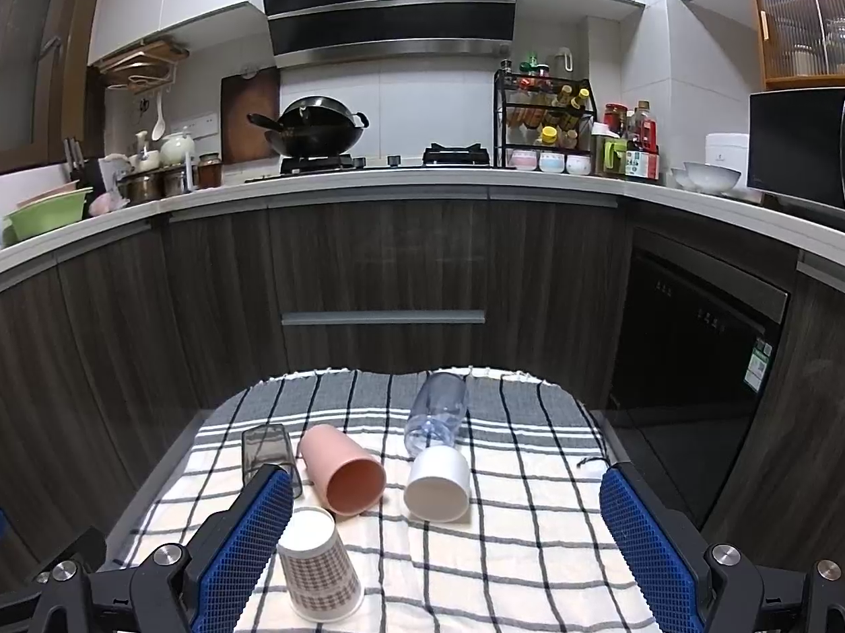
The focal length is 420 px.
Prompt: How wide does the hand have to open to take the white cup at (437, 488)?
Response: About 6.2 cm, judging by the image.

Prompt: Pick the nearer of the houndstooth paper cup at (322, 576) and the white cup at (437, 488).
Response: It's the houndstooth paper cup.

